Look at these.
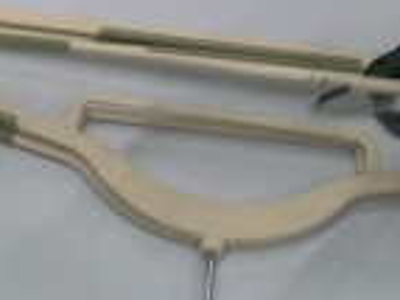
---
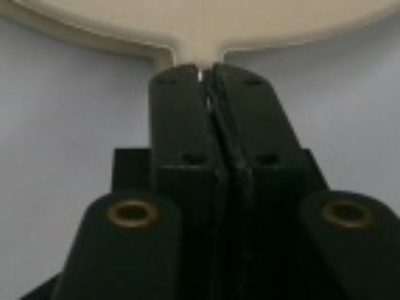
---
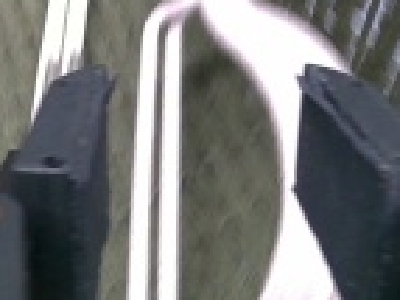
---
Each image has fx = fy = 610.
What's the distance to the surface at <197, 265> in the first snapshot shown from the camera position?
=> 27.2cm
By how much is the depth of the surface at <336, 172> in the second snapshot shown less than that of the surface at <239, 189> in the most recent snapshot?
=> 12.0cm
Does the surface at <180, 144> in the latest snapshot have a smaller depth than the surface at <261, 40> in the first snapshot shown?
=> Yes
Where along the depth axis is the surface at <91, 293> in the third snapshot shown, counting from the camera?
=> 8.3cm
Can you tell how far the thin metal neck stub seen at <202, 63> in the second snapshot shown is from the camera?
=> 10.2cm
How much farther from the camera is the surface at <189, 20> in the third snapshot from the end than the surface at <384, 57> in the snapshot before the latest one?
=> 23.1cm
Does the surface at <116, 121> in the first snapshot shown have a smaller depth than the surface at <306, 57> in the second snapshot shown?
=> No
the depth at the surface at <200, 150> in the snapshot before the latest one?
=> 8.1cm
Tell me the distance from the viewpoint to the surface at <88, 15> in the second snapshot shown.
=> 10.9cm
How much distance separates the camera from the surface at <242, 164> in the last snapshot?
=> 25.0cm
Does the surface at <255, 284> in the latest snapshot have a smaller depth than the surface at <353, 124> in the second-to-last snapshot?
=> No
